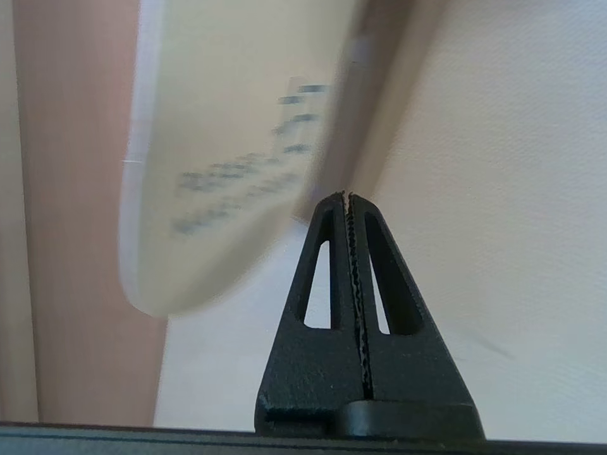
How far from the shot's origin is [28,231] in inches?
19.59

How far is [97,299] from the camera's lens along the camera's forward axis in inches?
17.35

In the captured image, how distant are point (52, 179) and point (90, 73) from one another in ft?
0.481

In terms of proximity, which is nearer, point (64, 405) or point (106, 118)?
point (106, 118)

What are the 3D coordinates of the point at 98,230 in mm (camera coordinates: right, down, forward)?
(-201, 3, 402)

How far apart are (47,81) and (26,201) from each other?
6.50 inches

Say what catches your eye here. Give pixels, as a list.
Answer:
- sign (215, 158)

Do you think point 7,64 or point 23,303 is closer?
point 7,64

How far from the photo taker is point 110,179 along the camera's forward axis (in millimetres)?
370

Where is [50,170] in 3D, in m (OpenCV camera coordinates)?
(-0.266, -0.060, 0.429)

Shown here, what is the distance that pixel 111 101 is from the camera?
13.29 inches

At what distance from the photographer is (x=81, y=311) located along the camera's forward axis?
18.46 inches

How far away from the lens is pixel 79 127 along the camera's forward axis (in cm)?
37.7

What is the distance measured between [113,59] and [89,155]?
10.0 cm

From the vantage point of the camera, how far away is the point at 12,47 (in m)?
0.408

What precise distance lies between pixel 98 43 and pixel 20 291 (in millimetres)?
368

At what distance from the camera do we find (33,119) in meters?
0.424

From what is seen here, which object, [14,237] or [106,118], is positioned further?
[14,237]
